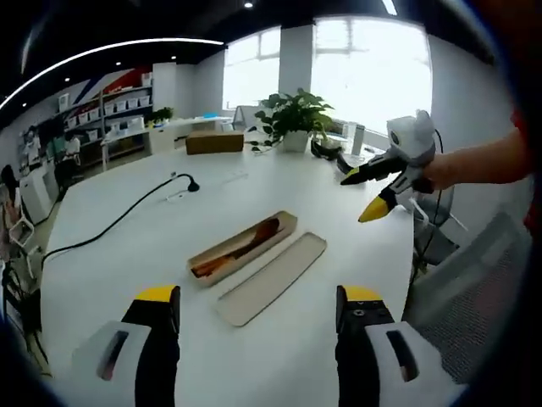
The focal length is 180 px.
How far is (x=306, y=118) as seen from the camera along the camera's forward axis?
2.771 ft

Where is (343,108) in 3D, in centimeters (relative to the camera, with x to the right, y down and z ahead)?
(116.2, -143.5, 219.5)

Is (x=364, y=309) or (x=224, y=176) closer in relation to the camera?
(x=364, y=309)

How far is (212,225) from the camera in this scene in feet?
1.234

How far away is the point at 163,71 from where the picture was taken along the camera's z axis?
3634 mm

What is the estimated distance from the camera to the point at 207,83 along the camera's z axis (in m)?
4.224

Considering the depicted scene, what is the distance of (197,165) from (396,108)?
8.143 ft

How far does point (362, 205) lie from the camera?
1.622 ft

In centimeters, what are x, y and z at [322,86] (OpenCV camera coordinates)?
(90.0, -188.2, 225.8)

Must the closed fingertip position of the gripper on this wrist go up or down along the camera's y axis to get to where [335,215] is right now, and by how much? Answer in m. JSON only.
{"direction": "up", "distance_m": 0.025}

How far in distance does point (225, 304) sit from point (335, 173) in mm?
674

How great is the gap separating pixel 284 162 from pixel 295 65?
2.719 meters

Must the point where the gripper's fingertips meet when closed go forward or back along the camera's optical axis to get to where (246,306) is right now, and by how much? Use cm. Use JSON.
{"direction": "forward", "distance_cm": 10.0}

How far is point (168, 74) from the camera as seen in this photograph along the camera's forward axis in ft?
12.511

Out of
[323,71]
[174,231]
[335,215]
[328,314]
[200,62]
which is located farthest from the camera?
[200,62]

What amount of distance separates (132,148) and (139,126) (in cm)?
194.2

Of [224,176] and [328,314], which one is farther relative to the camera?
[224,176]

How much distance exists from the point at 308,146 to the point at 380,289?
36.30 inches

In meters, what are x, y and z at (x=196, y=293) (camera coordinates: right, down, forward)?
(-0.102, 0.132, 0.233)

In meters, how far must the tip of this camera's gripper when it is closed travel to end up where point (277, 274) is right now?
0.167

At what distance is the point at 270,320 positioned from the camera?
0.208 metres

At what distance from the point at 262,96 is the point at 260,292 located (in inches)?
149.11

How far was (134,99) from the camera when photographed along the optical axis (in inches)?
132.13

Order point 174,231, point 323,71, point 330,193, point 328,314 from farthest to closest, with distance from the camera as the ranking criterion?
point 323,71 > point 330,193 > point 174,231 > point 328,314

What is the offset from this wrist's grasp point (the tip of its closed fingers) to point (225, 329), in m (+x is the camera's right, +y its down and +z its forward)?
(-0.049, 0.111, 0.067)

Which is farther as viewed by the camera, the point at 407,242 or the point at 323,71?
the point at 323,71

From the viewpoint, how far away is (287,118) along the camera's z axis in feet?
2.811
